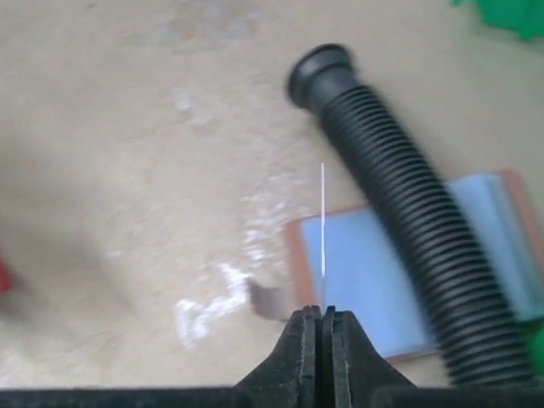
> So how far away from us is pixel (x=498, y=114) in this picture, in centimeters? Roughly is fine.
From the lens, pixel (x=498, y=114) is about 39 cm away.
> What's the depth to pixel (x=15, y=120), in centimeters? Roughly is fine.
The depth of pixel (x=15, y=120) is 48 cm.
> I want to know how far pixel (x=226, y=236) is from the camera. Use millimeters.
In this image, the depth of pixel (x=226, y=236) is roughly 399 mm.
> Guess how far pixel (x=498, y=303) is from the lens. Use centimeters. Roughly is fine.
From where the picture was taken, pixel (x=498, y=303) is about 28 cm away.
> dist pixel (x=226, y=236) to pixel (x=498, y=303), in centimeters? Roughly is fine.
In the real scene, pixel (x=226, y=236) and pixel (x=498, y=303) are separated by 19 cm, point to point.
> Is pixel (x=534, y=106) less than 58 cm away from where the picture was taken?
Yes
